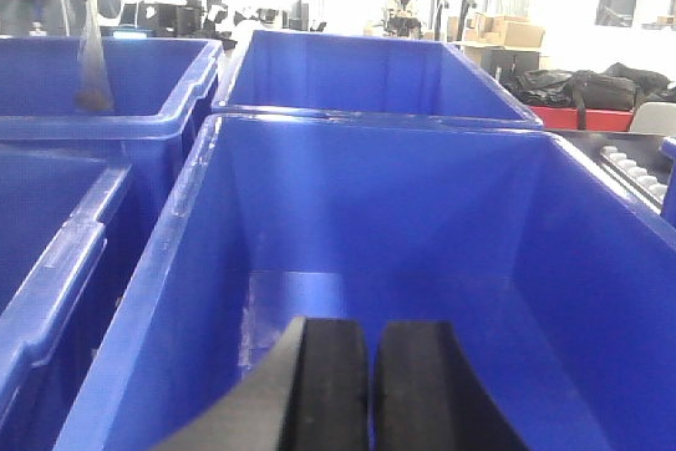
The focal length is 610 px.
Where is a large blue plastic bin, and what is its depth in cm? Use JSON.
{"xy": [283, 71], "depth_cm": 102.2}
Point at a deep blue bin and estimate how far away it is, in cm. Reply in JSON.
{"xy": [45, 208], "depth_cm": 48.2}
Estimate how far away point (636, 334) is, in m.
0.45
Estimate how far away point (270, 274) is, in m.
0.65
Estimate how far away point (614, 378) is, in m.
0.47
